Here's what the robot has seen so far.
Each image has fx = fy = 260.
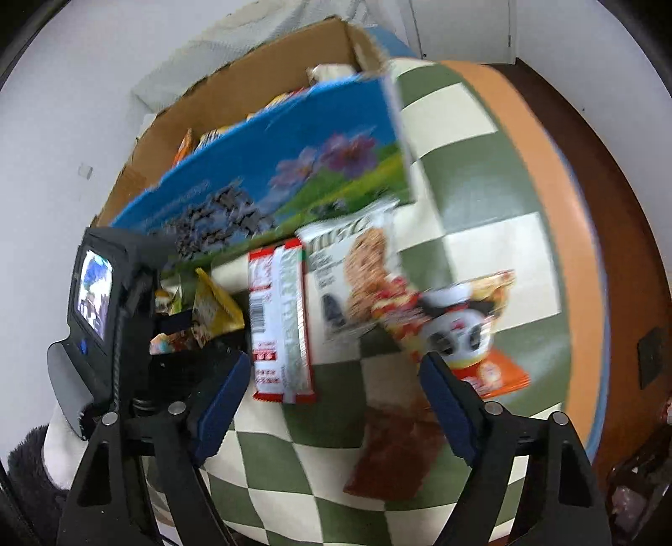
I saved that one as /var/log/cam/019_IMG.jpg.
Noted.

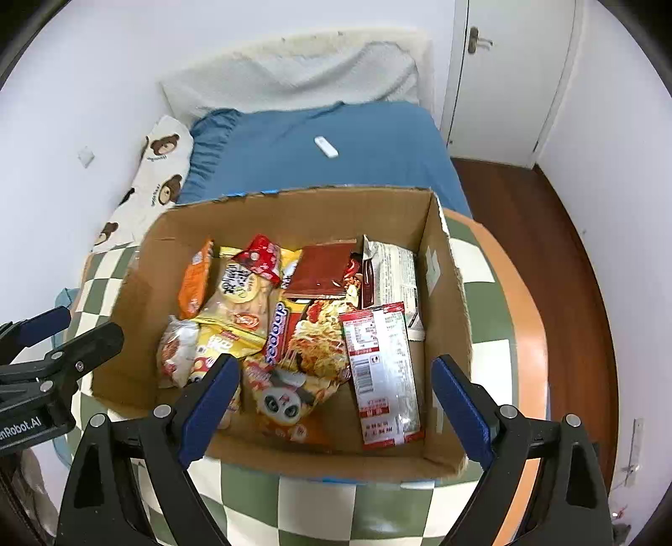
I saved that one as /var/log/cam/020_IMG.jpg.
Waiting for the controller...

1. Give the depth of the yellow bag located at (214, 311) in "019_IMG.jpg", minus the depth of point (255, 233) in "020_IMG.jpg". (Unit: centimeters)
-6.9 cm
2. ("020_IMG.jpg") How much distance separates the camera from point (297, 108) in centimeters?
111.9 cm
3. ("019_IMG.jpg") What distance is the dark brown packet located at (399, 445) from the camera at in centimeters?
15.9 cm
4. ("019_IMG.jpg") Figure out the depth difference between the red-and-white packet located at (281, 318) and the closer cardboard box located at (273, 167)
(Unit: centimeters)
4.6 cm
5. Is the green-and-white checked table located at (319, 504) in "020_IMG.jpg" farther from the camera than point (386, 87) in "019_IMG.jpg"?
yes
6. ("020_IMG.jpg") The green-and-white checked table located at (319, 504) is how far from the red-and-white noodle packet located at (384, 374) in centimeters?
14.8 cm
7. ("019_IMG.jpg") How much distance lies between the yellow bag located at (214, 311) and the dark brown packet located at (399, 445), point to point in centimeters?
19.5 cm
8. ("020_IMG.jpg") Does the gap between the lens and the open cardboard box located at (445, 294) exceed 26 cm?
no
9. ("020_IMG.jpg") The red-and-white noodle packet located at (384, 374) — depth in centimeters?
20.4 cm
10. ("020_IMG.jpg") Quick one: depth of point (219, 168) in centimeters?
96.7 cm
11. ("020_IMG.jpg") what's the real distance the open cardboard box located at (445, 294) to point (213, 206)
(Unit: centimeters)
25.3 cm
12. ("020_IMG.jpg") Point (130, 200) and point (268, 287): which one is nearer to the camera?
point (268, 287)
